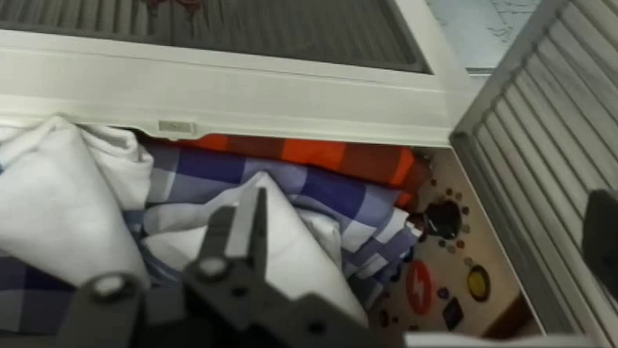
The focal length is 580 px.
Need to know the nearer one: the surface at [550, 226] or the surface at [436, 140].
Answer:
the surface at [550, 226]
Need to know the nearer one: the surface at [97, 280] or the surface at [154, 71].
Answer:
the surface at [97, 280]
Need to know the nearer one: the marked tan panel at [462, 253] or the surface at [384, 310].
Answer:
the marked tan panel at [462, 253]
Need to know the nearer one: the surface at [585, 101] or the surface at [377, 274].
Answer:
the surface at [585, 101]
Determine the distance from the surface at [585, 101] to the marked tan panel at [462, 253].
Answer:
around 0.137m
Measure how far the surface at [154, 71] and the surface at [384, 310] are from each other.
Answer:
around 0.275m
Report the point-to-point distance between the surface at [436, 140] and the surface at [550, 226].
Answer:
around 0.107m
